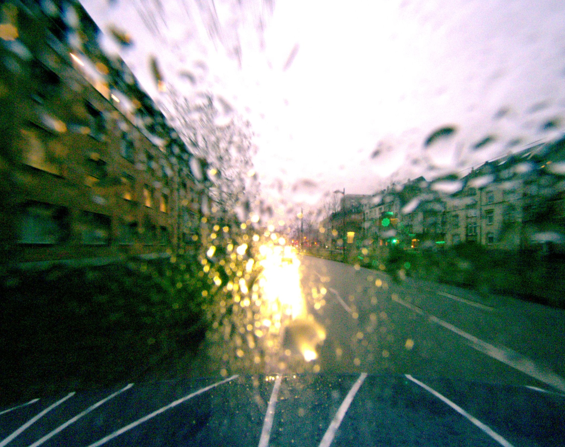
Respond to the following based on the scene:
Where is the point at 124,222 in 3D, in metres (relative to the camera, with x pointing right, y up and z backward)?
(-12.07, 0.02, -19.16)

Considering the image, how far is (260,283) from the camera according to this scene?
11.0m

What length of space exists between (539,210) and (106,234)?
4487cm

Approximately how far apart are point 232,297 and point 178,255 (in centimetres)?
2559

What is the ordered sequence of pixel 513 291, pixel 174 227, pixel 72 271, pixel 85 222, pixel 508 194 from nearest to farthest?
pixel 513 291
pixel 72 271
pixel 85 222
pixel 174 227
pixel 508 194

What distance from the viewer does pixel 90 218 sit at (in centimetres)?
1563

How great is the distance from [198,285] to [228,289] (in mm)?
1502

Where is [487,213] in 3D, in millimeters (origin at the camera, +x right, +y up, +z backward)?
(36300, 1617, -44684)

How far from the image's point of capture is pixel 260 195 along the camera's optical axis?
587 inches

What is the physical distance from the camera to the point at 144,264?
18.3m

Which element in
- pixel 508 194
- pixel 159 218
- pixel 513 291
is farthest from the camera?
pixel 508 194

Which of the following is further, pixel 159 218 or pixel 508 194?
pixel 508 194

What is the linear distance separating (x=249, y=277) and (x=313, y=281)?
11.2 ft

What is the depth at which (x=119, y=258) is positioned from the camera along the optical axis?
17.8 meters

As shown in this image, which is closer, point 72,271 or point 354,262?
point 72,271

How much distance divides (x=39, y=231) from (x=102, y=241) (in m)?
5.19

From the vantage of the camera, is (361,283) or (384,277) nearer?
(361,283)

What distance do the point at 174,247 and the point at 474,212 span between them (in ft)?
171

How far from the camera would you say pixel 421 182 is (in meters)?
71.3

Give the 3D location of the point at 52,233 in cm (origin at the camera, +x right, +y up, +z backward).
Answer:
(-1177, -57, -1270)

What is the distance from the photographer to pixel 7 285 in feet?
29.1

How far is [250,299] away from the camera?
7.66 meters

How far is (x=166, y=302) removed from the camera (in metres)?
6.36
